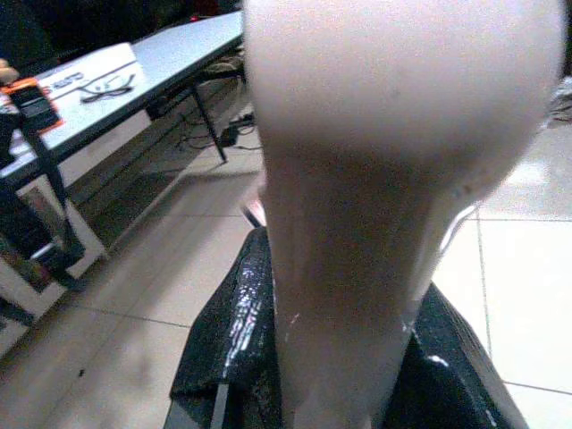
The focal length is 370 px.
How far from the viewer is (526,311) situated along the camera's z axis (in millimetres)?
830

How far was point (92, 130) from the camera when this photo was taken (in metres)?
0.619

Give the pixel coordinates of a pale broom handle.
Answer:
(357, 224)

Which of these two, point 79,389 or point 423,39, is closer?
point 423,39

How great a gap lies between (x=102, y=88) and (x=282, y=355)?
3.060 ft

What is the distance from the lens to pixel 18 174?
0.528 meters

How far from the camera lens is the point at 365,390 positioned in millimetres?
57

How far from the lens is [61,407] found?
930 mm

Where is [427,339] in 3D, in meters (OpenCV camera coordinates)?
(0.022, 0.019, 0.057)

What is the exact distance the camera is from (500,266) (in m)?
0.930

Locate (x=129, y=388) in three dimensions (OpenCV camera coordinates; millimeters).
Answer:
(-408, 442, 919)

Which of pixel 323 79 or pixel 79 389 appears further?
pixel 79 389

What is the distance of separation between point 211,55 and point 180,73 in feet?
0.441

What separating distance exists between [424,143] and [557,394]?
0.898m

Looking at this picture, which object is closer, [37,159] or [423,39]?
[423,39]

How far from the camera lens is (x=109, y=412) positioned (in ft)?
2.889

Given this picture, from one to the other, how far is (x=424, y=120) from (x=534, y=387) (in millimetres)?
893

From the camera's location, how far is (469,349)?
57mm
